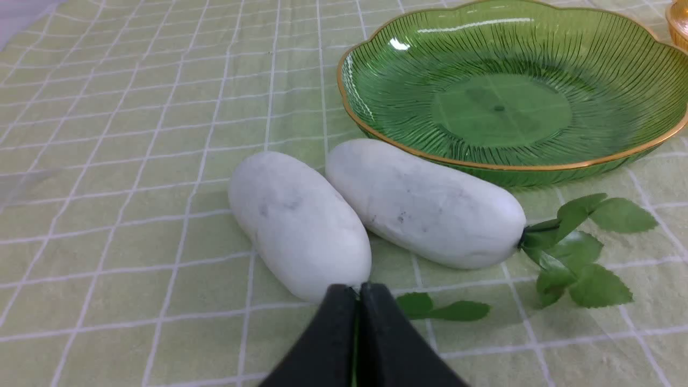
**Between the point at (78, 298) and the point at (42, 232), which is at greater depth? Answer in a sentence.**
The point at (42, 232) sits farther back.

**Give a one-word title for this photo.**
Tabletop

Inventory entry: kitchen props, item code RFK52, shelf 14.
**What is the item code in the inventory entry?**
RFK52

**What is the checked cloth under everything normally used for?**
Covering a table

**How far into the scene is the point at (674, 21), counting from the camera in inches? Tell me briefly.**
About 15.3 inches from the camera.

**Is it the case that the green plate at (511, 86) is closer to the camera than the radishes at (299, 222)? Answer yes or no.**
no

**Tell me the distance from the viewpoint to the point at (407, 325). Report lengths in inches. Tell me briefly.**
Approximately 3.7 inches.

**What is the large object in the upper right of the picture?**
It is a green dish with a scalloped, gold-colored rim.

